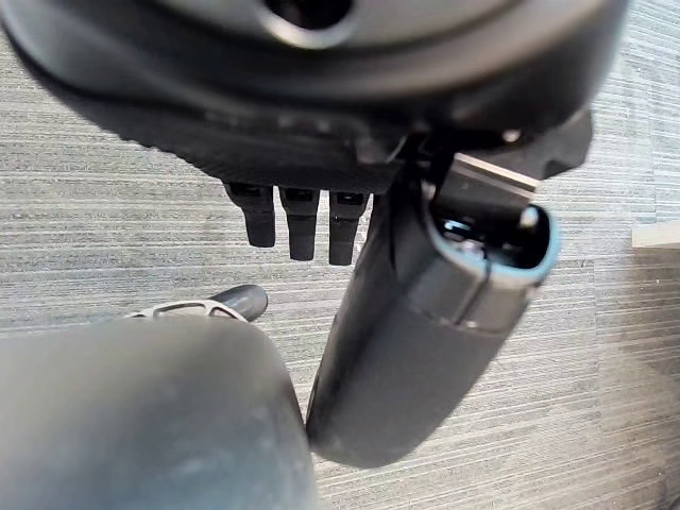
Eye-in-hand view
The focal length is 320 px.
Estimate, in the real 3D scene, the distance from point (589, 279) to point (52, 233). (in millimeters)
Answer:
Best guess: 1147 mm.
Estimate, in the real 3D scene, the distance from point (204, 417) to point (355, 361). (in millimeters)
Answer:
Best guess: 47 mm.
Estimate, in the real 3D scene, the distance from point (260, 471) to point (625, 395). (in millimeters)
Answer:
Best guess: 1078 mm.
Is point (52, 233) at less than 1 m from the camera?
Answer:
Yes.
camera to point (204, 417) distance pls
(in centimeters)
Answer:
I'd say 8.5 cm.
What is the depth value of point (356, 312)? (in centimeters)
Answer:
Approximately 6.7 cm.
